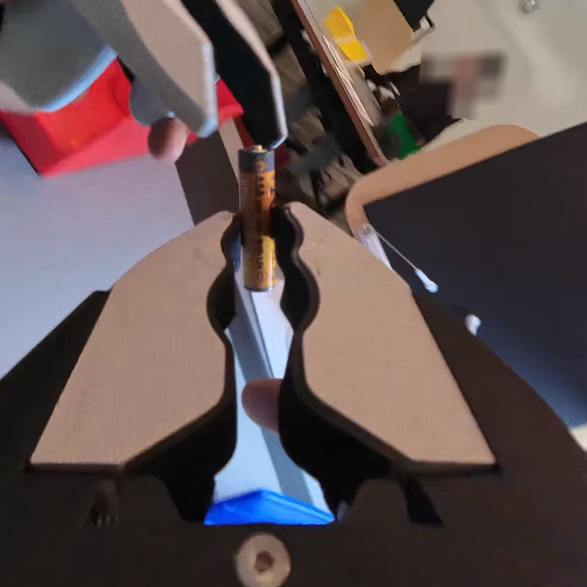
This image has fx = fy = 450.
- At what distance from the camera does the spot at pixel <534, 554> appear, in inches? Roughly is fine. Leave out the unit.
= 2
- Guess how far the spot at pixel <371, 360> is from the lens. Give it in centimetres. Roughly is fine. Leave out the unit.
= 8
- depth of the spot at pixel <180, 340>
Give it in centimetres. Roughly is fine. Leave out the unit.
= 8
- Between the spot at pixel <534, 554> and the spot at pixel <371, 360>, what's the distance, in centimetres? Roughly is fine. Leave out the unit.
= 3
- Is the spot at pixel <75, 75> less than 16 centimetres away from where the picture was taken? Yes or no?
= yes
